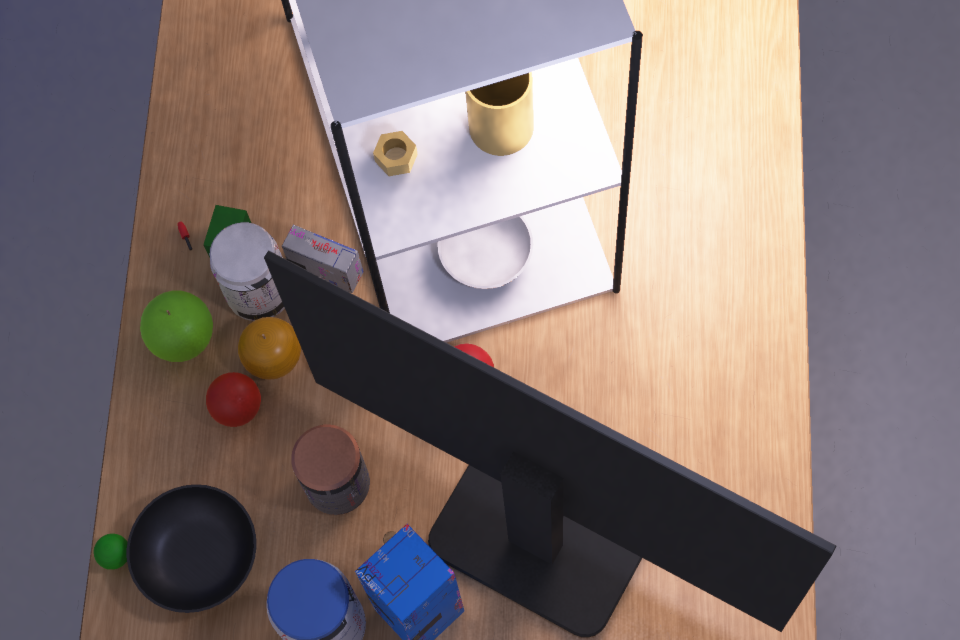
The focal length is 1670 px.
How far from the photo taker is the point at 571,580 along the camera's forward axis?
183.0 cm

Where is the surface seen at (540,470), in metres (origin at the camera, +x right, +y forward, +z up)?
(0.058, 1.597, -0.144)

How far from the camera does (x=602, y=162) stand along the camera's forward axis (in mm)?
1699

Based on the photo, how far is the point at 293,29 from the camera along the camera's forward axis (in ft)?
6.920

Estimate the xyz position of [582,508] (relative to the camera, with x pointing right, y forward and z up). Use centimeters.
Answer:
(10.2, 166.2, -18.7)

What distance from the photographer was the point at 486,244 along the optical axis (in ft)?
6.486

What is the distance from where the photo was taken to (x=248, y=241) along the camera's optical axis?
187.3 cm

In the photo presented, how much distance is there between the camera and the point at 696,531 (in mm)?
1516

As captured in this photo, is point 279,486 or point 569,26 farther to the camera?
point 279,486

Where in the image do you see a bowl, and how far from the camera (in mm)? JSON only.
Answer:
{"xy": [191, 548], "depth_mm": 1868}

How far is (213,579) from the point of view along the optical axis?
185.4cm

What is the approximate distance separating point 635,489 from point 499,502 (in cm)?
38.6

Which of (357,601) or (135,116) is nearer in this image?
(357,601)

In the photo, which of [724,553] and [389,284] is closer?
[724,553]

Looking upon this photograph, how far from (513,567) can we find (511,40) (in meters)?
0.654

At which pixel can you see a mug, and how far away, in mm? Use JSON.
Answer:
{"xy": [505, 121], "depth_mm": 1639}

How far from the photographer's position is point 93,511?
2.738m

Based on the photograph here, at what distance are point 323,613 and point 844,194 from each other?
1.517 m

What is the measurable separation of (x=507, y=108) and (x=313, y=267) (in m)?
0.427
